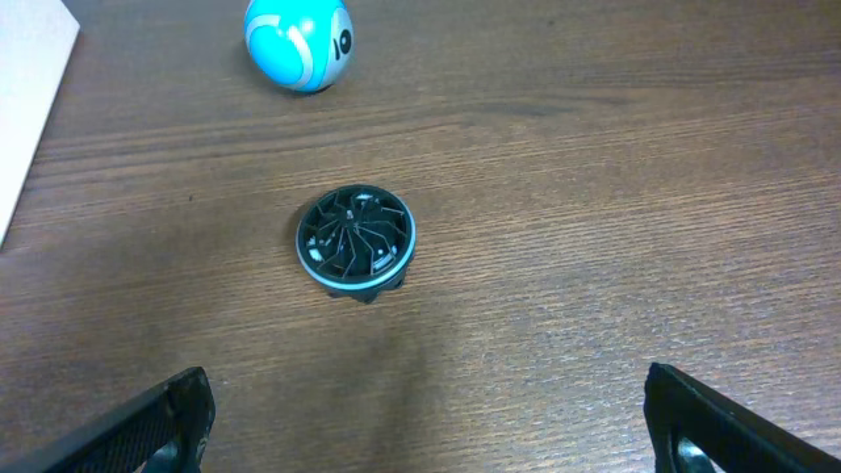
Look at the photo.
Are the fingertips left or right of the black finned disc from this viewpoint?
=> right
Could you work out how the black finned disc @ (355, 243) must move to reach the blue ball @ (298, 30), in terms of the camera's left/right, up/down and forward/back? Give it in mm. A rough figure will do.
=> left by 34 mm, up by 109 mm, forward by 35 mm
